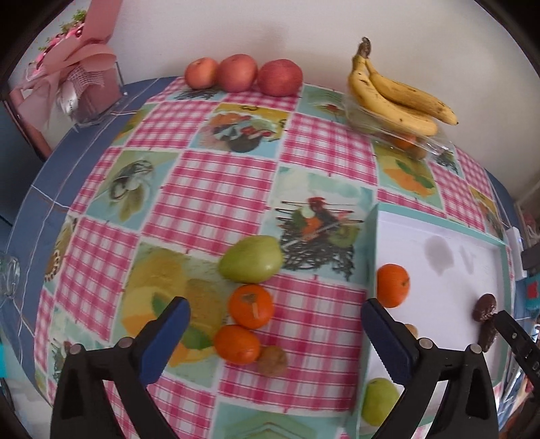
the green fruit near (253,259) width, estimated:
3.7 centimetres
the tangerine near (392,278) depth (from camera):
15.1 centimetres
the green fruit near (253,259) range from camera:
15.5 centimetres
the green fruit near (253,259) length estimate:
5.2 centimetres
